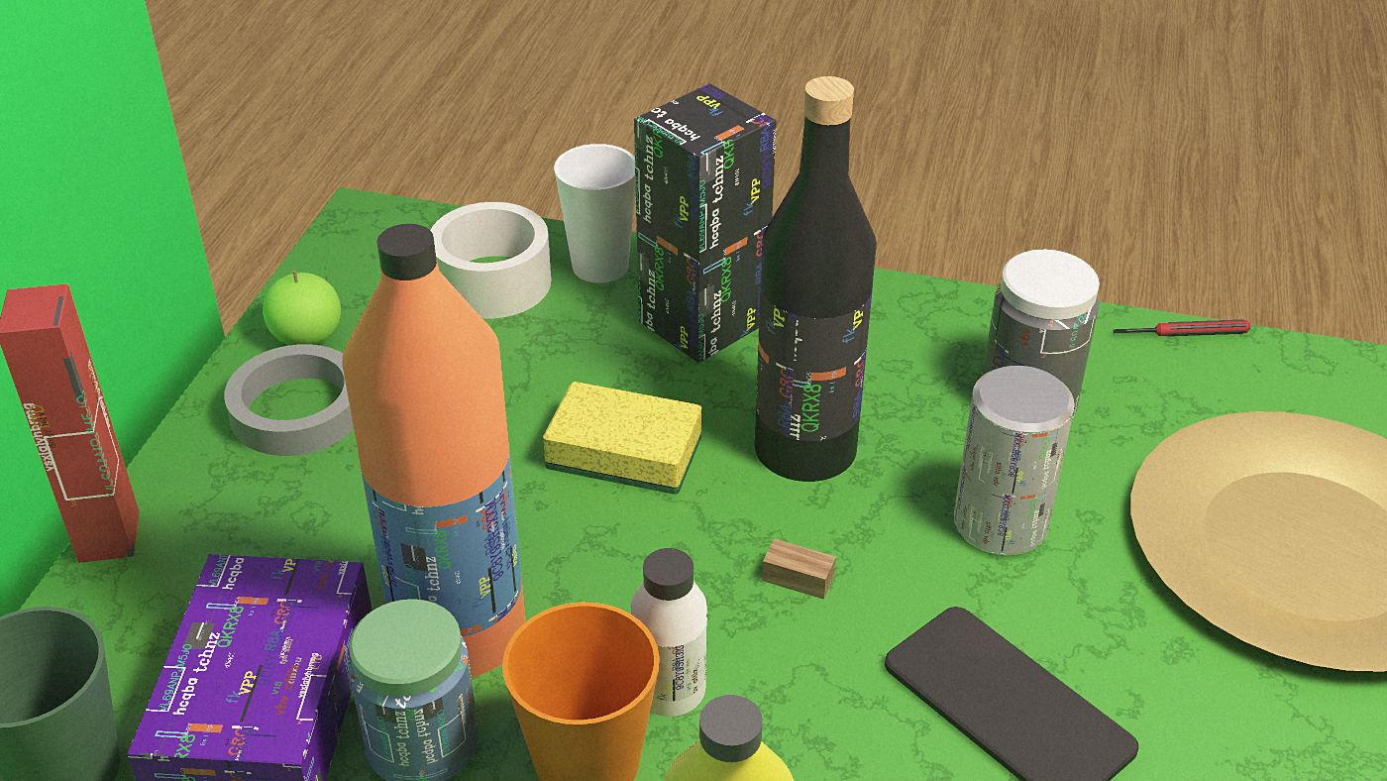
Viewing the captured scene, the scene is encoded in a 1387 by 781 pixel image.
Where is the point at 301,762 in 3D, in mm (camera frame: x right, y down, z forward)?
(-222, 211, 912)

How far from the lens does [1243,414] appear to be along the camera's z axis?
119.5 centimetres

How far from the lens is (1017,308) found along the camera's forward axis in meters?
1.138

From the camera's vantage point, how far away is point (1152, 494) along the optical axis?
1.134 meters

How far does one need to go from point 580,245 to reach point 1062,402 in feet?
1.474

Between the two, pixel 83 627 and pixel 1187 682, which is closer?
pixel 83 627

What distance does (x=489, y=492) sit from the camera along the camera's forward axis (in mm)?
939

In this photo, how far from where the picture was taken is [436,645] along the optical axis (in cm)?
91.5

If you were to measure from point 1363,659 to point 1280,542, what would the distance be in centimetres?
11.5

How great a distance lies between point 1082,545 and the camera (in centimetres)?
111.6

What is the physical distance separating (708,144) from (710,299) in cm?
13.4

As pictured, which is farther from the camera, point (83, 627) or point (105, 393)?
point (105, 393)

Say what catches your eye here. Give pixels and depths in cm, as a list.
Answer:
- jar [413, 692]: 90.3 cm
- can [1013, 459]: 104.5 cm

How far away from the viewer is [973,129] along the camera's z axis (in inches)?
130.80

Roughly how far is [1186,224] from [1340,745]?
7.259 feet

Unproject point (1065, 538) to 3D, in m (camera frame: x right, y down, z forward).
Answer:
(0.259, 0.103, 1.121)

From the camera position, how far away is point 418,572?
3.152 feet

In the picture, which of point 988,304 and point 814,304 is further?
point 988,304
